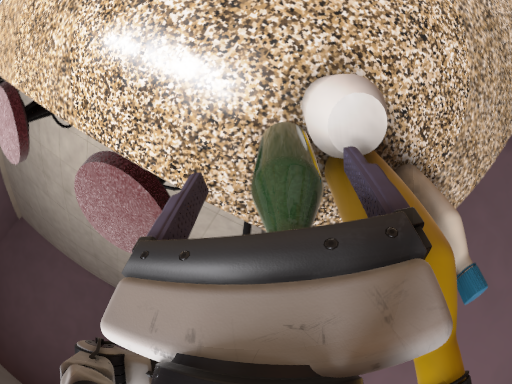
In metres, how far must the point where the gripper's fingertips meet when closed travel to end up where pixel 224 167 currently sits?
0.146

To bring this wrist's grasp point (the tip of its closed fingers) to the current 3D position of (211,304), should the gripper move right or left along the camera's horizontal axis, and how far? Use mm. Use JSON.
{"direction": "left", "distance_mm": 24}

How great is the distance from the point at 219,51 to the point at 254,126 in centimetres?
10.6

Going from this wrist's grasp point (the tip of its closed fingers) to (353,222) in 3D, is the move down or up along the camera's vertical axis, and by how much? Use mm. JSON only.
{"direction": "down", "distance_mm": 27}

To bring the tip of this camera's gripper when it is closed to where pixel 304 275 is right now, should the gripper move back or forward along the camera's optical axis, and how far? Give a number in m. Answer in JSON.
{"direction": "back", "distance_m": 0.101}

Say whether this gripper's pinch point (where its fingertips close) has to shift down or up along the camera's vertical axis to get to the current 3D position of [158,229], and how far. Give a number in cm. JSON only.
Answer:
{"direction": "down", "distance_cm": 3.8}

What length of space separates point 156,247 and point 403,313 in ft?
0.284

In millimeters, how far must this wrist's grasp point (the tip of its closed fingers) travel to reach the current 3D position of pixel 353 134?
83

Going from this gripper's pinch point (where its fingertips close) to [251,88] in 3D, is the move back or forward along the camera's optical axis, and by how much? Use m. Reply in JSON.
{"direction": "forward", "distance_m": 0.068}

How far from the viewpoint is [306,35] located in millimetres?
176

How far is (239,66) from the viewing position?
204 millimetres

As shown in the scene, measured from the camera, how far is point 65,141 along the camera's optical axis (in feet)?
4.180

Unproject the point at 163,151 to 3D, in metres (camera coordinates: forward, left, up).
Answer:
(0.274, 0.138, 0.061)

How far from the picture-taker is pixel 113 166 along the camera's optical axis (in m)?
0.471

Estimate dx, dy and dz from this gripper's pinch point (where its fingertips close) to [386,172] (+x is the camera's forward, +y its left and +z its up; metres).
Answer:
(0.021, -0.120, 0.003)

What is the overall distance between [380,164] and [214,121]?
207 mm

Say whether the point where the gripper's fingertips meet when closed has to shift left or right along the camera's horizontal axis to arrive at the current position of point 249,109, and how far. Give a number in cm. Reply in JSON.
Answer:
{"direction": "left", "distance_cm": 2.0}

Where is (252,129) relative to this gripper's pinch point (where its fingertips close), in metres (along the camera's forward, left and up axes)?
(0.098, 0.016, 0.064)

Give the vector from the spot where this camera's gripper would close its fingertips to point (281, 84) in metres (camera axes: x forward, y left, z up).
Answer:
(0.062, -0.018, 0.111)

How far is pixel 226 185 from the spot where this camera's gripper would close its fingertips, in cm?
16.2
